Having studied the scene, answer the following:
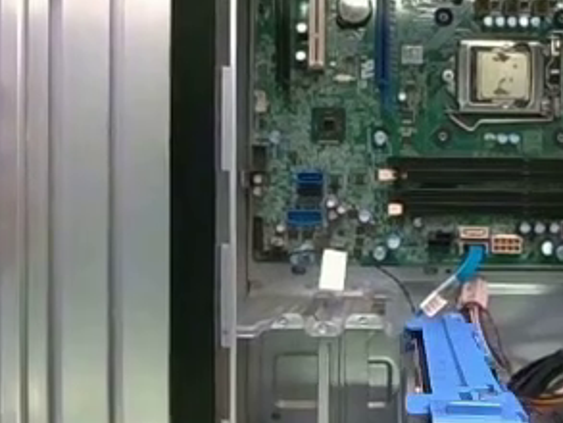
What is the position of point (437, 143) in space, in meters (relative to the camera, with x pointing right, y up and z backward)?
(0.099, 0.043, -0.474)

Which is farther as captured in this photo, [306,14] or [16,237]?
[16,237]

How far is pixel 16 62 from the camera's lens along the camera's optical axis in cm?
53.2

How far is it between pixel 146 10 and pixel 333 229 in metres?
0.190

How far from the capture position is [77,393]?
529 mm

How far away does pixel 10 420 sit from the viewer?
535 millimetres

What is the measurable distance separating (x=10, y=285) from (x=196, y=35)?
27.4cm

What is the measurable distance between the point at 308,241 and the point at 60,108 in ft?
0.614

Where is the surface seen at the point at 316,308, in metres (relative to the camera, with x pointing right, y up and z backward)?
(0.020, -0.054, -0.428)

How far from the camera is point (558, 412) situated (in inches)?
18.66

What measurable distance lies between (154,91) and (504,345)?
0.926 feet

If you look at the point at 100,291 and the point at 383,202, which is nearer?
the point at 383,202

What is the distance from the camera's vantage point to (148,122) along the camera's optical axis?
1.703 feet

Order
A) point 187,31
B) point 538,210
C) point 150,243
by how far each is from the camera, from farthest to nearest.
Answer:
point 150,243
point 538,210
point 187,31

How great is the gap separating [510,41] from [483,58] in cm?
2.1

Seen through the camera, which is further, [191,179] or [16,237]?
[16,237]

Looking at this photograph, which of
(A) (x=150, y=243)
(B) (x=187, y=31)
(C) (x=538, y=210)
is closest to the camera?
(B) (x=187, y=31)

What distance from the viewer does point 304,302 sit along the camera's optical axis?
0.445m

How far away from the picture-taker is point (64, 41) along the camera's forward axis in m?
0.526

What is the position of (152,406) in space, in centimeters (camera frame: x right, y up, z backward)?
(-8.3, -12.9, -52.2)

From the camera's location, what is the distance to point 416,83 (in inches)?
18.76

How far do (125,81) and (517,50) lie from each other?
256 millimetres

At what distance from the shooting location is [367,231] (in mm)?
481
